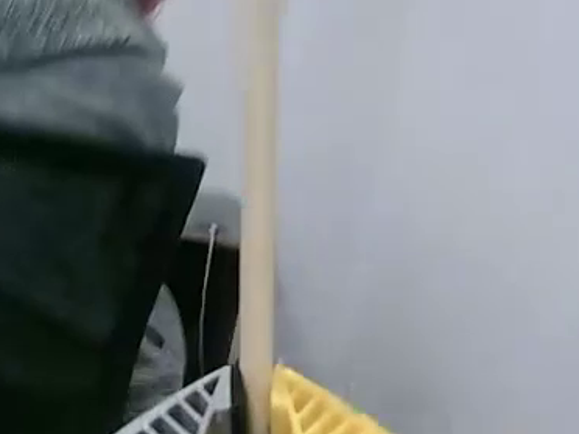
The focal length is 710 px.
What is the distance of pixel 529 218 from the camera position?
1077 millimetres

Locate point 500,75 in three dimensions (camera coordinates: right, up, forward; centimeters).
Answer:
(34.1, 22.8, 116.3)

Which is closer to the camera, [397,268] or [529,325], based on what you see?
[529,325]

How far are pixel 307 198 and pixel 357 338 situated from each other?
12.67 inches

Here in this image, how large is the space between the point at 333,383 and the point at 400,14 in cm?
77.5

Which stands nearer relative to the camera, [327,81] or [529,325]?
[529,325]

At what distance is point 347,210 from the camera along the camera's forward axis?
1.496m

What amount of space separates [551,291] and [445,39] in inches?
19.95

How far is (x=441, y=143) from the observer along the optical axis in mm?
1267

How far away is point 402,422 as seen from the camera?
1313 mm

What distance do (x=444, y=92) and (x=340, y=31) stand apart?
32.5 centimetres

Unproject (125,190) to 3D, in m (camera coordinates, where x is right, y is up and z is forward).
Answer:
(-0.163, 0.026, 0.705)

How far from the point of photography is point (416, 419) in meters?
1.278

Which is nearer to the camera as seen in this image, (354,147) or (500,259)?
(500,259)

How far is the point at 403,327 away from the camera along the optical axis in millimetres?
1338

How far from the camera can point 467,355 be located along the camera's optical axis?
3.835ft

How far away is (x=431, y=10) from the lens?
1.322 meters

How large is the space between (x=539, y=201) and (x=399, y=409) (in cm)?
49.8

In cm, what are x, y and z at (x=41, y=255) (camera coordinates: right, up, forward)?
(-23.9, -3.8, 68.2)

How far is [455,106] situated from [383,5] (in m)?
0.314

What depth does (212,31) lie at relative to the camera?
161.1cm
